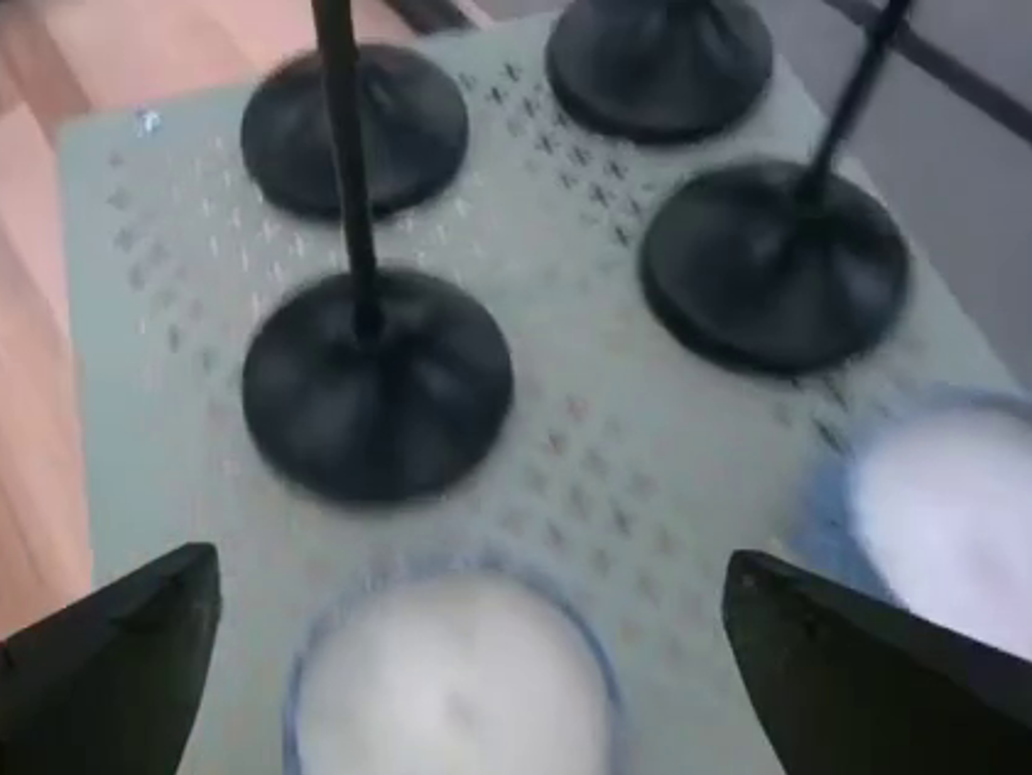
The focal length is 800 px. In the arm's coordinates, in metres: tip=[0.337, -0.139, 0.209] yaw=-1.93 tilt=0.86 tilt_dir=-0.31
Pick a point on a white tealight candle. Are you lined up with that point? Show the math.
White tealight candle: at (454, 719)
Where the gripper would land if it went straight down: (469, 648)
Error right in the picture: about -0.003 m
Error up in the picture: about -0.013 m
Picture right, in the arm's axes = (cos(yaw), sin(yaw)) = (cos(-1.93), sin(-1.93)) = (-0.352, -0.936)
Picture up, in the arm's axes = (-sin(yaw), cos(yaw)) = (0.936, -0.352)
Move = error right * picture right + error up * picture up = -0.003 * (-0.352, -0.936) + (-0.013) * (0.936, -0.352) = (-0.011, 0.007) m
Goal = tip + move = (0.337, -0.139) + (-0.011, 0.007) = (0.326, -0.132) m
Distance to move = sqrt((-0.011)^2 + 0.007^2) = 0.013 m
Lined up (within 0.02 m)? 0.013 < 0.02, so yes
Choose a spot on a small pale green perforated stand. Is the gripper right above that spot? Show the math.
Small pale green perforated stand: at (143, 295)
Where the gripper would land if it went straight down: (469, 648)
Error right in the picture: about -0.086 m
Error up in the picture: about 0.108 m
Picture right, in the arm's axes = (cos(yaw), sin(yaw)) = (cos(-1.93), sin(-1.93)) = (-0.352, -0.936)
Picture up, in the arm's axes = (-sin(yaw), cos(yaw)) = (0.936, -0.352)
Move = error right * picture right + error up * picture up = -0.086 * (-0.352, -0.936) + 0.108 * (0.936, -0.352) = (0.131, 0.042) m
Goal = tip + move = (0.337, -0.139) + (0.131, 0.042) = (0.468, -0.097) m
Distance to move = sqrt(0.131^2 + 0.042^2) = 0.138 m
Lined up (within 0.02 m)? 0.138 >= 0.02, so no
